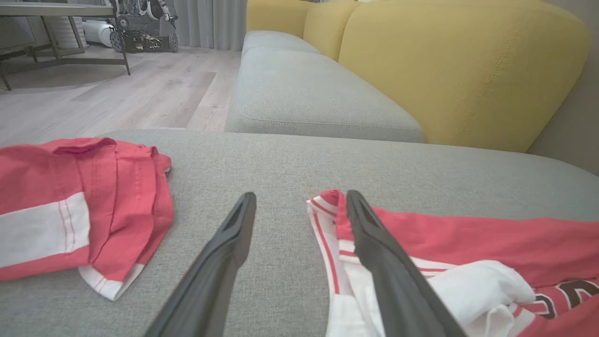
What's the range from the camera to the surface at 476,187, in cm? 31.8 centimetres
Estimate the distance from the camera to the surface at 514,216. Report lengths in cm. 27.6 centimetres
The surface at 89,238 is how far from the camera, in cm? 16.8 centimetres
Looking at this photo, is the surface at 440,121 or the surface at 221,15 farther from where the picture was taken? the surface at 221,15
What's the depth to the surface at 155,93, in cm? 149.7 centimetres
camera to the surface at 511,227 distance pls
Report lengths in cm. 23.2 centimetres
